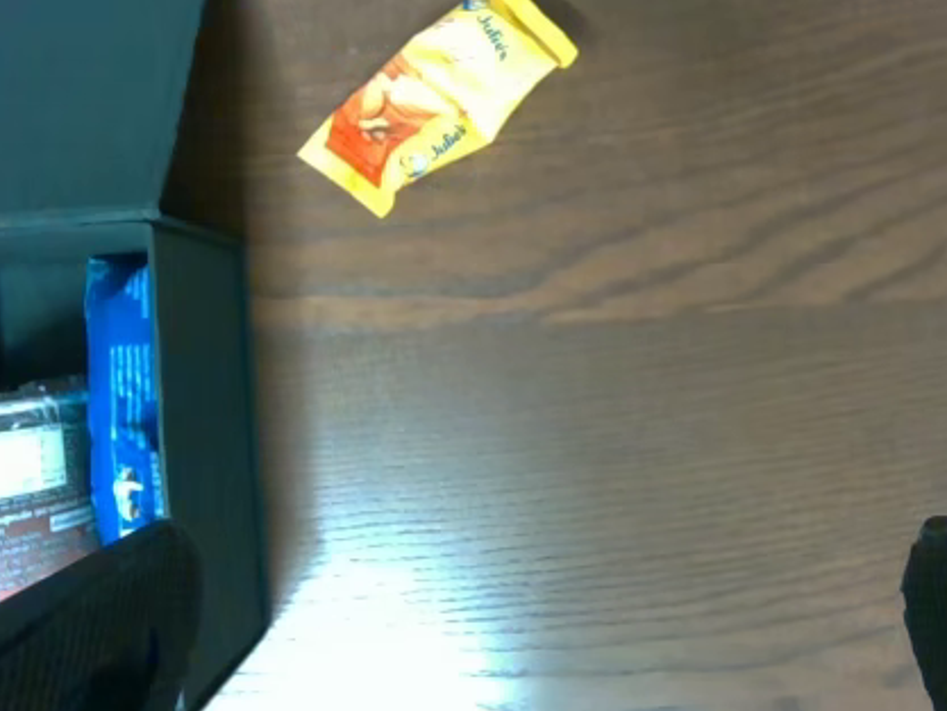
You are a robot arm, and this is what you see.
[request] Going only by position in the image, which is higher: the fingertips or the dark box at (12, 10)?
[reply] the dark box at (12, 10)
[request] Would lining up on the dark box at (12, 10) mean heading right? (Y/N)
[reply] N
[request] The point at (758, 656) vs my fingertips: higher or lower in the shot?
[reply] lower
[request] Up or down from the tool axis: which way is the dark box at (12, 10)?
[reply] up
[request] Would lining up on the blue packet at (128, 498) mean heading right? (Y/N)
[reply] N
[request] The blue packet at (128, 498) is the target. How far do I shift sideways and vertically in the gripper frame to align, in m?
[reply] left by 0.166 meters, then down by 0.120 meters
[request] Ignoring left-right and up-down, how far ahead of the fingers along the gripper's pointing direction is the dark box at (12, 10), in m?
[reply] 0.264 meters
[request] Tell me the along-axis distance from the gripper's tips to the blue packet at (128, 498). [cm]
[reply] 16.0 centimeters
